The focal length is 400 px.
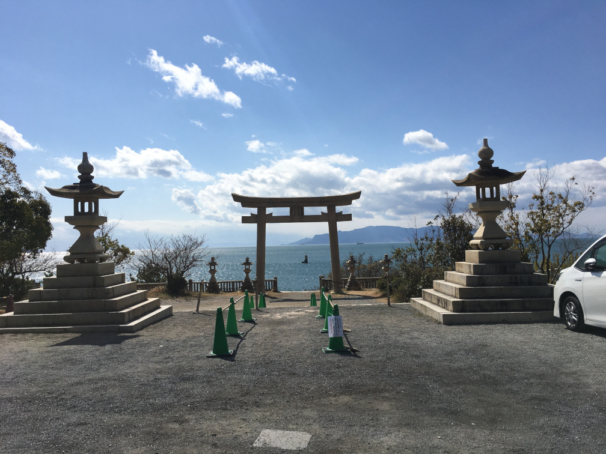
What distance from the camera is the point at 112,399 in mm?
4184

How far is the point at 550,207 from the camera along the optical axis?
13344 millimetres

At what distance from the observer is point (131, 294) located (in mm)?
9320

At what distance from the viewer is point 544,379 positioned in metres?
4.50

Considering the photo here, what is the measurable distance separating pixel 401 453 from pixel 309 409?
109 cm

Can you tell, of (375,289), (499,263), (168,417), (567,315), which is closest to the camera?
(168,417)

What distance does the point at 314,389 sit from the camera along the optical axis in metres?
4.37

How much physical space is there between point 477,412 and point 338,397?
131 centimetres

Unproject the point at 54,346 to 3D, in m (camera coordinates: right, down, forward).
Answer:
(-4.26, 2.05, 6.84)

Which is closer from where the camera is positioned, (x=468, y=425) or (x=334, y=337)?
(x=468, y=425)

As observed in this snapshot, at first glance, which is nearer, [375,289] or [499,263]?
[499,263]

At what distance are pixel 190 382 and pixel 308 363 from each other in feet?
5.19

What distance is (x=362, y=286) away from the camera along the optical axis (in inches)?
781

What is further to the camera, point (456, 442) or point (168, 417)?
point (168, 417)

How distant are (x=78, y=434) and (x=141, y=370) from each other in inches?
73.5

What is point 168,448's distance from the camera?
3.08 meters

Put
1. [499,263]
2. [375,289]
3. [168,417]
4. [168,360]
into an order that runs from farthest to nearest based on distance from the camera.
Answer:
[375,289] → [499,263] → [168,360] → [168,417]

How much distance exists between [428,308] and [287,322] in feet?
10.7

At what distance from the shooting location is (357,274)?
26234 mm

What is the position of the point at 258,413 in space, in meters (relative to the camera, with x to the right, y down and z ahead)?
(-0.42, 1.75, 3.74)

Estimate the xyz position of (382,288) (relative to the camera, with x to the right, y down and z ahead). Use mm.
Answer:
(3377, 2612, 16906)

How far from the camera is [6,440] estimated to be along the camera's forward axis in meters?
3.25

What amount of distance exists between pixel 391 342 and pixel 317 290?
1380 centimetres
